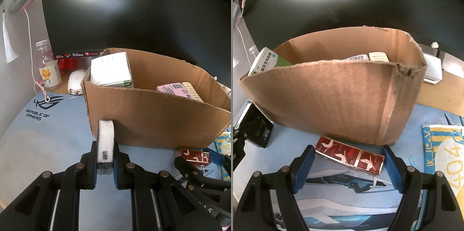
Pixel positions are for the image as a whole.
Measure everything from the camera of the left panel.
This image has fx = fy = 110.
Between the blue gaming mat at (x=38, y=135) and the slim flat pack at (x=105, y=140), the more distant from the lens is the blue gaming mat.
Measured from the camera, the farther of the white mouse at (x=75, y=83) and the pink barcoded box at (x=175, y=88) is the white mouse.
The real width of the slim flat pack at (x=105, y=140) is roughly 0.6 inches.
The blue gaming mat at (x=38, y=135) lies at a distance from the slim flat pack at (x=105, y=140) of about 6.1 inches.
